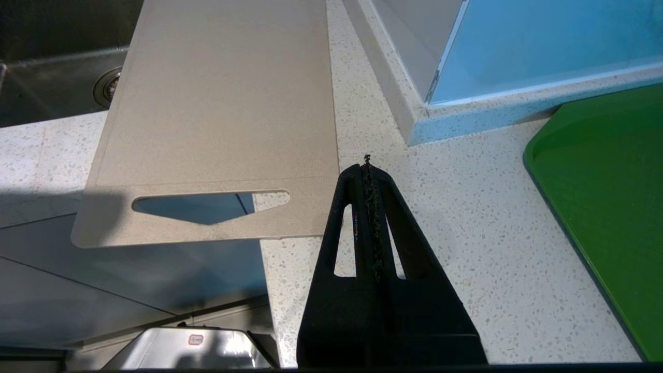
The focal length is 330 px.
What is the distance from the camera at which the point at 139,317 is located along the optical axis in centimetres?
92.0

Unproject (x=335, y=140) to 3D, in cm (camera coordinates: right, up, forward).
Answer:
(0.4, 5.2, 36.0)

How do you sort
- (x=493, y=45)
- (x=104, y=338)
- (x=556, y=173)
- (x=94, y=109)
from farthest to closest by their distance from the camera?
(x=104, y=338) → (x=94, y=109) → (x=556, y=173) → (x=493, y=45)

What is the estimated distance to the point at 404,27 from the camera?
12.79 inches

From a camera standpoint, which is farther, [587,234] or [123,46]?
[123,46]

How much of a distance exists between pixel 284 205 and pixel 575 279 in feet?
0.907

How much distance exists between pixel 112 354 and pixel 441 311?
1306 mm

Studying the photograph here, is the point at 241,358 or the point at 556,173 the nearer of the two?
the point at 556,173

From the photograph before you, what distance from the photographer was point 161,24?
1.463 ft

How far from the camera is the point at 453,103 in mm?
336

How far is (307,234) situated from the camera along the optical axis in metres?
0.310

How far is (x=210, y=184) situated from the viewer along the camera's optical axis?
33.5 cm

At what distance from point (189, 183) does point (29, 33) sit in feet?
2.090

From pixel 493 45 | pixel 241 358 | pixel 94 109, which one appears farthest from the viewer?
pixel 241 358

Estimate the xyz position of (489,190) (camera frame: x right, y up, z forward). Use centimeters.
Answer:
(16.2, -0.2, 34.1)

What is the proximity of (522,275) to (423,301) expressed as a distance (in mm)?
273

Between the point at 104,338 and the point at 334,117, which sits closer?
the point at 334,117

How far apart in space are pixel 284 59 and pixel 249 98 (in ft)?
0.239

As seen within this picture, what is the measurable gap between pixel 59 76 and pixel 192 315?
2.606 ft

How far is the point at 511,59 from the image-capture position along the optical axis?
0.305 m

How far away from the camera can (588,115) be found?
0.361 metres

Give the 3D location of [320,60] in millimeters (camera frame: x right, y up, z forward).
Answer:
(-14, 159, 415)

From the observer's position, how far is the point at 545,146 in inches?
14.33
